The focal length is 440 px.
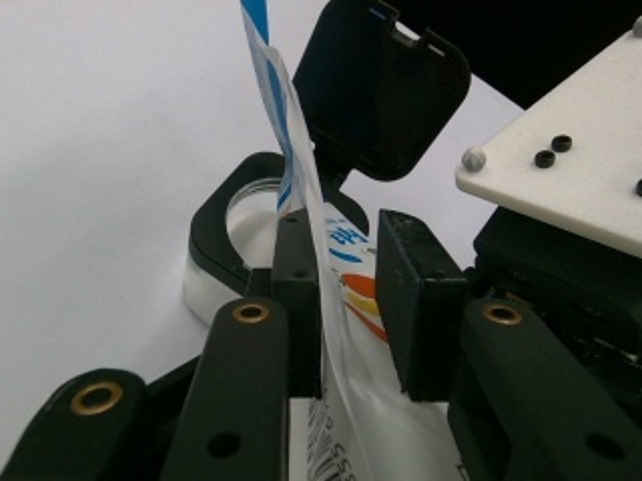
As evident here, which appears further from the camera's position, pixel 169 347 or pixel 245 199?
pixel 169 347

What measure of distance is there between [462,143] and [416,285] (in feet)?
1.21

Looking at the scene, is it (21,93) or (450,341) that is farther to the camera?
(21,93)

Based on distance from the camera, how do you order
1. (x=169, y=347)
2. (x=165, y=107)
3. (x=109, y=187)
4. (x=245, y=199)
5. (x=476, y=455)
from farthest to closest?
(x=165, y=107)
(x=109, y=187)
(x=169, y=347)
(x=245, y=199)
(x=476, y=455)

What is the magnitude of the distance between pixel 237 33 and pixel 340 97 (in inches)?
9.31

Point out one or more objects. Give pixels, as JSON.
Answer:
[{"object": "small clear container", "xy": [241, 225]}, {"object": "pouch", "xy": [322, 251]}]

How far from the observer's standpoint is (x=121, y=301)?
244 mm

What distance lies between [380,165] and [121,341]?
16.8cm

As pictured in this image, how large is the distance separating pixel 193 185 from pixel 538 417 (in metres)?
0.28

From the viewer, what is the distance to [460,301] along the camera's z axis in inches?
3.10

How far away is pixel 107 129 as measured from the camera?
298mm

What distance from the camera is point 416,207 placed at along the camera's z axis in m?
0.35

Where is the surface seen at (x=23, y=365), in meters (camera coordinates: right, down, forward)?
(-0.150, 0.063, 0.213)

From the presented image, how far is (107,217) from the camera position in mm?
266

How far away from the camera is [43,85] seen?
300mm

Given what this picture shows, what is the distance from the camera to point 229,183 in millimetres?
209

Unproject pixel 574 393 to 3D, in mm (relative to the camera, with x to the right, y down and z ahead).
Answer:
(32, 20, 57)

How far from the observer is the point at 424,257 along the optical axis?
0.09 m
